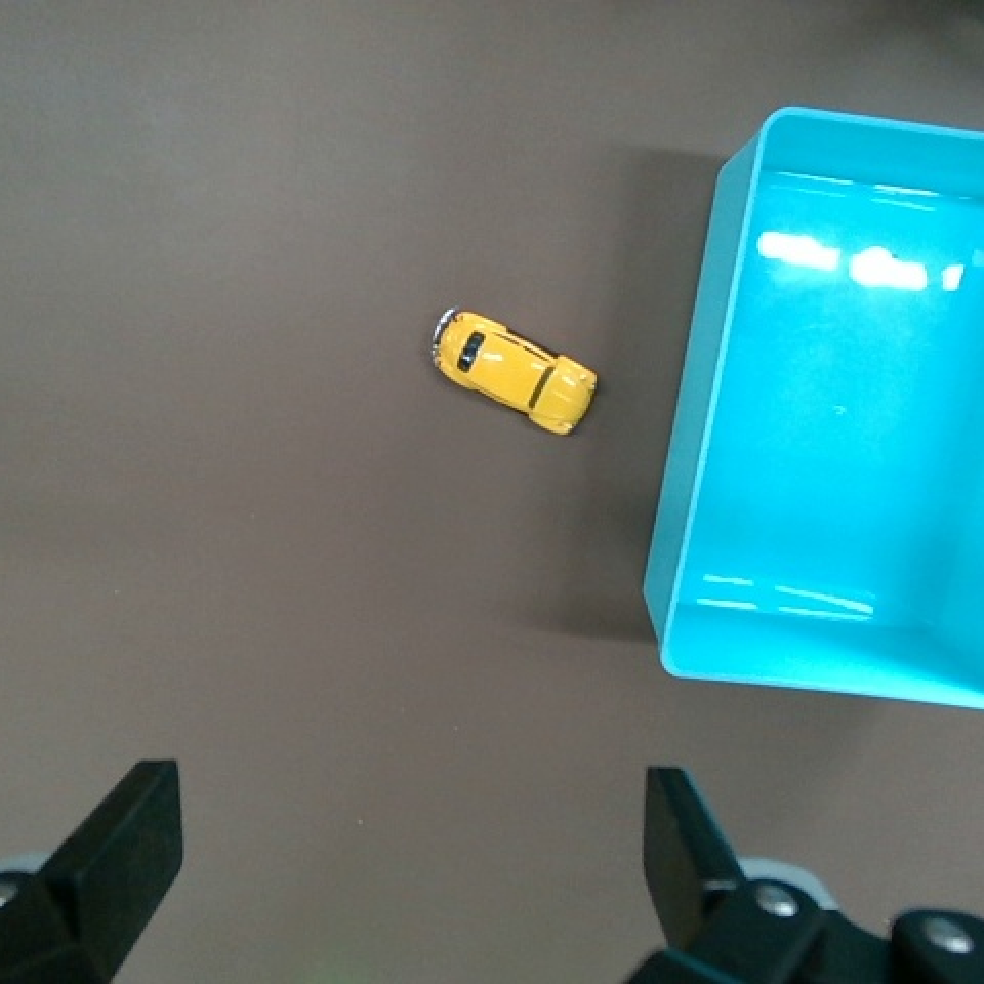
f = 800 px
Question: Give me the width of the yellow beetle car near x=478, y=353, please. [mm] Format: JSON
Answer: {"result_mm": 43}

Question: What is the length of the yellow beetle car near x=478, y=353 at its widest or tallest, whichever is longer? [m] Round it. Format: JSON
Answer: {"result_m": 0.11}

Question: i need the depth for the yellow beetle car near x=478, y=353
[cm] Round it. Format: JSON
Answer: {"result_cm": 50}

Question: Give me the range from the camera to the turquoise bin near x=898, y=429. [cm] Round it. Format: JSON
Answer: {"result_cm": 54}

